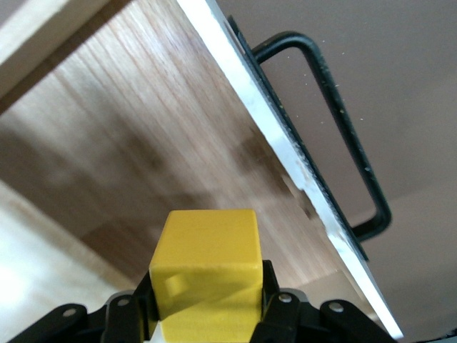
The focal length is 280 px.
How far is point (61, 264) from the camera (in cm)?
25.4
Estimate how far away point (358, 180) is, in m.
0.37
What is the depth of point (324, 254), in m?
0.30
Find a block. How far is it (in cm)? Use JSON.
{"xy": [205, 267], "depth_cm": 12.1}
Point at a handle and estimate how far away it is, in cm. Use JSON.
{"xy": [288, 39], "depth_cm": 15.8}
